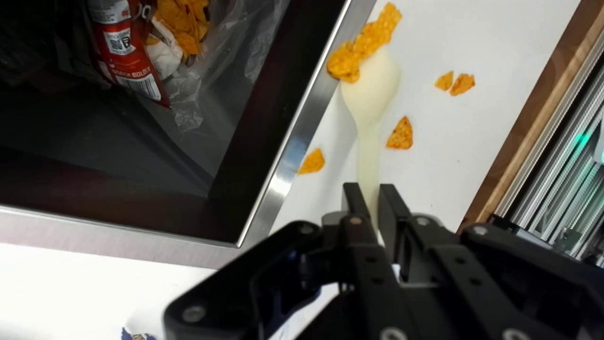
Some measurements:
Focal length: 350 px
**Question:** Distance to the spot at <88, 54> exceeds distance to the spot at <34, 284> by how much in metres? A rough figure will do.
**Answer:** 0.21 m.

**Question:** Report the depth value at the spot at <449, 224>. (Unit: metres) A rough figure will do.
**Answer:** 0.33 m.

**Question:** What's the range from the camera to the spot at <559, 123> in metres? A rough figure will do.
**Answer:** 0.43 m.

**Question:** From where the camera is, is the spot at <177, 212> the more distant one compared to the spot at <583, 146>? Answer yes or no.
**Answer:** No.

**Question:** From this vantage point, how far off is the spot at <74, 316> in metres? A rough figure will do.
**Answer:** 0.19 m.

